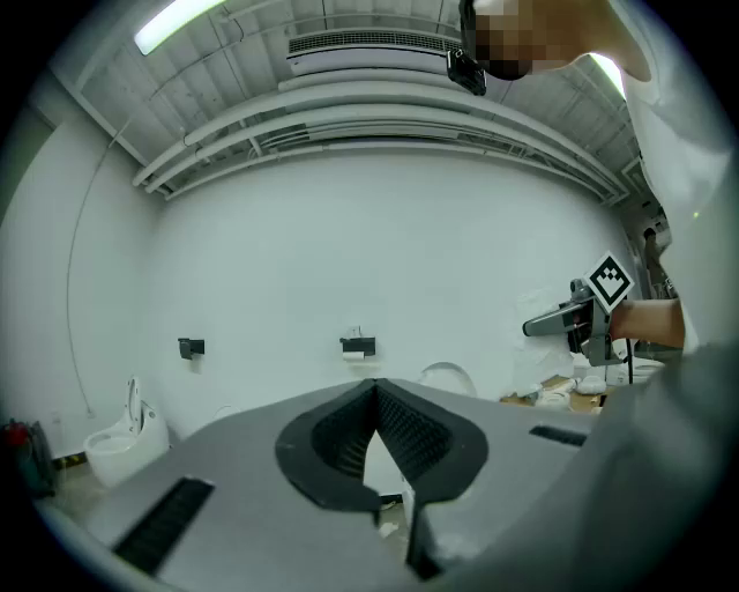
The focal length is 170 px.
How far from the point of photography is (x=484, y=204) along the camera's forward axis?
1.082 meters

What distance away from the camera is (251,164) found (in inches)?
43.74

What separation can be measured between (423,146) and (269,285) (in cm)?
153.1

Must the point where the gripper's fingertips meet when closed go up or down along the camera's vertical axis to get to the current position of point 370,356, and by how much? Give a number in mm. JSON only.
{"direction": "down", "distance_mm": 274}

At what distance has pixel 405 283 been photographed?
96.4cm

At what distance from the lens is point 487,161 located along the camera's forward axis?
1191 mm

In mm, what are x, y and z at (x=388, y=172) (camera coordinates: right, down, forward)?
(132, -906, 1134)

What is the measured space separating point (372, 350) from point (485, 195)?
4.571 ft

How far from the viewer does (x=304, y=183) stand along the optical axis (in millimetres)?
1124

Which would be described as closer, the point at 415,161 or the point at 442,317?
the point at 442,317

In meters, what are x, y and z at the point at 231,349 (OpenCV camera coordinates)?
(-0.877, 0.345, 0.903)

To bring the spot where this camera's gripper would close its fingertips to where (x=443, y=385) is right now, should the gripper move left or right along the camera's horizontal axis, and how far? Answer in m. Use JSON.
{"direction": "right", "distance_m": 0.334}

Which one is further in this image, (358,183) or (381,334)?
(358,183)

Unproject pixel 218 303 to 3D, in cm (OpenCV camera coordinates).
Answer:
(-102.6, 5.7, 96.1)

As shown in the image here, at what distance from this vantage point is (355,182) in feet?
3.657

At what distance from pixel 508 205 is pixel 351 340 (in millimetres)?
1537

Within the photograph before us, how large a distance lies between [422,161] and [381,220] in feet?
2.291

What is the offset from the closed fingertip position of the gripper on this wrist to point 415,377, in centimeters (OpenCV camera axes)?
(22.9, 38.6, 75.4)

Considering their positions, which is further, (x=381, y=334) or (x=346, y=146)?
(x=346, y=146)

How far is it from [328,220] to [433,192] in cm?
76.1

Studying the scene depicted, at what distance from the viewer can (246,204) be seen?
110.7 cm

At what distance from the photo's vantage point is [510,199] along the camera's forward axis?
1.098 m

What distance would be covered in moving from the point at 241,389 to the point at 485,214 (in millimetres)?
2008

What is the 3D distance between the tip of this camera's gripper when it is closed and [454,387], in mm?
822

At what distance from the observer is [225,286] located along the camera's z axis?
0.982m
